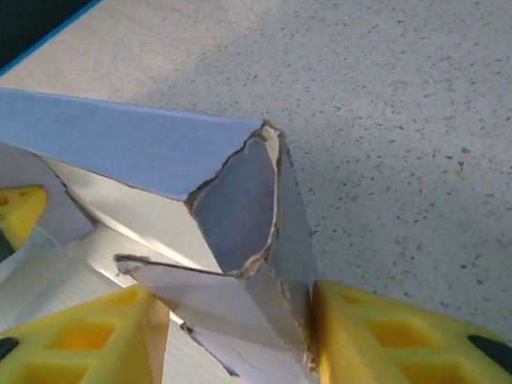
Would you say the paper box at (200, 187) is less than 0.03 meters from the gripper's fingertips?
Nope.

